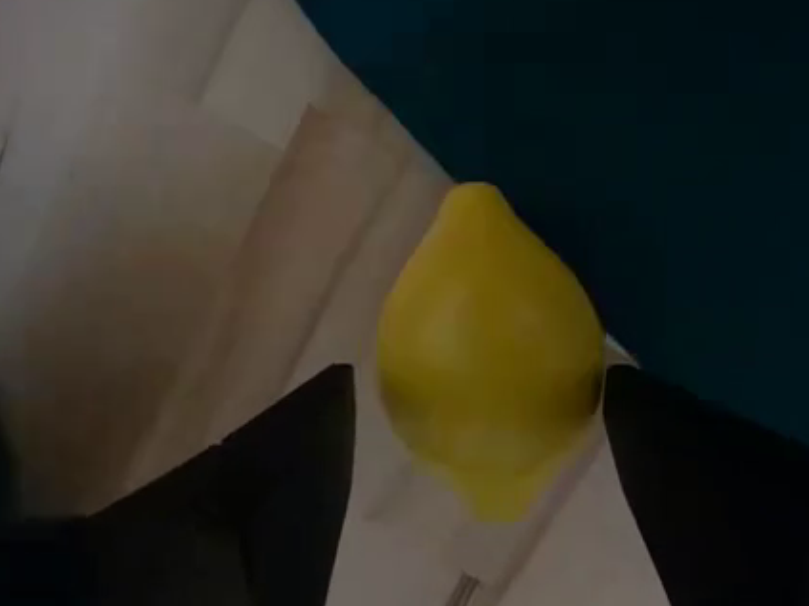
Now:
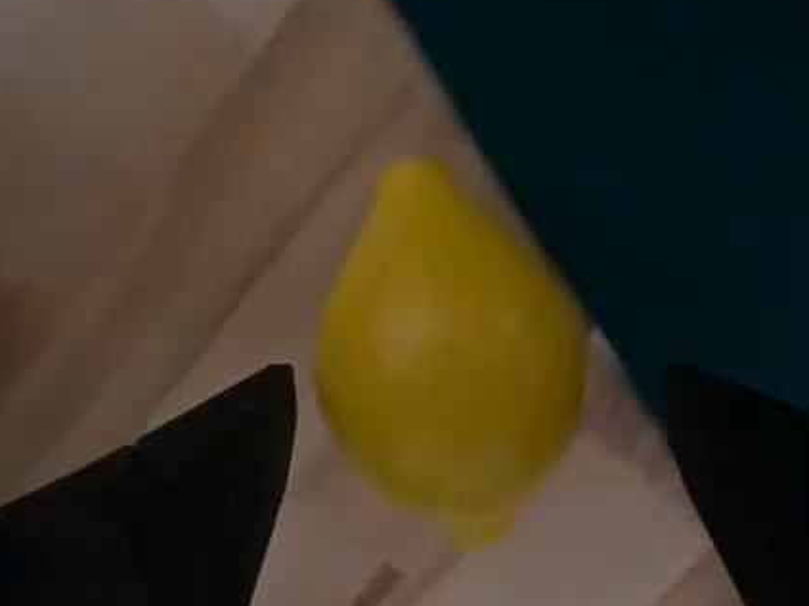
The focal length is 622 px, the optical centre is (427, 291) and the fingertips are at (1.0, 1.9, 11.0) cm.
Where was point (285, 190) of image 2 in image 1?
[319, 262]
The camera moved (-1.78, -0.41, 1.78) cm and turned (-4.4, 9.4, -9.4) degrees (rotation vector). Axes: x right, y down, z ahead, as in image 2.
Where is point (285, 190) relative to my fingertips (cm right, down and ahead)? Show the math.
In image 1: (319, 262)
Lens distortion: small
Without the rotation = (319, 262) rotated by (4.4, -9.4, 9.4) degrees = (220, 185)
Parallax in x = 220 - 285 = -65 px
Pixels from centre = 220 - 427 = -207 px
Depth = (focal length · move right - pixels from centre · move ahead) / parallax = (622 · (-1.78) - (-207) · 1.78) / (-65) = (-1107.16 - (-368.46)) / (-65) = -738.7 / (-65) = 11.4 cm
Right of the camera = (x - centre x) · depth / focal length = (285 - 427) · 11.4 / 622 = -2.6 cm
Down from the camera = (y - centre y) · depth / focal length = (190 - 291) · 11.4 / 622 = -1.9 cm
Offset = (right, down, depth) - fingertips = (-2.6, -1.9, 11.4) - (1.0, 1.9, 11.0) = (-3.6, -3.8, 0.4) cm
If I closed now, would that point be between the fingertips? no
